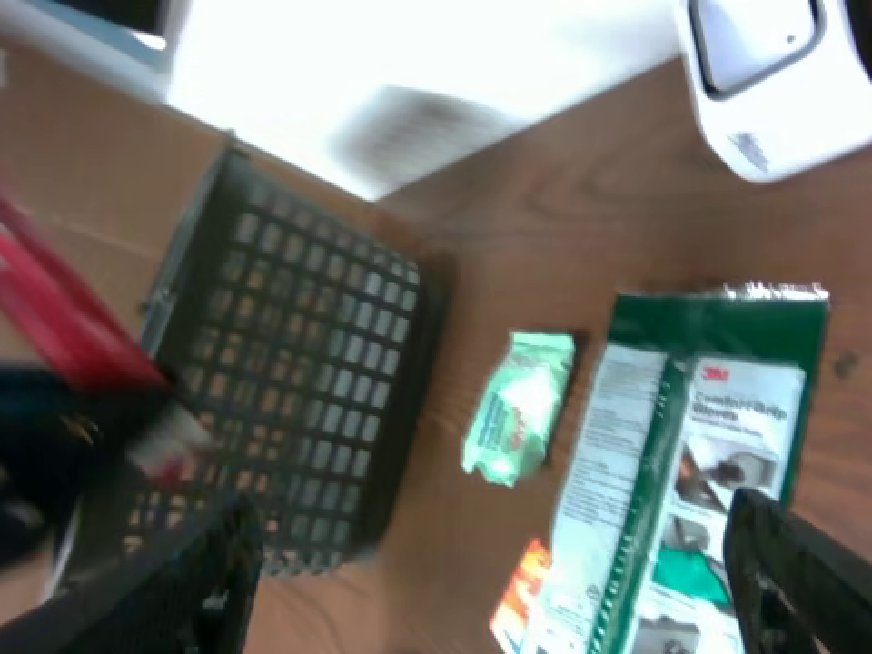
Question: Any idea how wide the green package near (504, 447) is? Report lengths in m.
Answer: I'd say 0.064 m.

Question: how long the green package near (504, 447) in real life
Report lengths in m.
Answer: Around 0.129 m, longest side.

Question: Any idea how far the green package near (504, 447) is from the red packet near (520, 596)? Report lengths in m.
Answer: Straight line: 0.113 m.

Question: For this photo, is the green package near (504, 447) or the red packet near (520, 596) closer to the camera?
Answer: The red packet is closest.

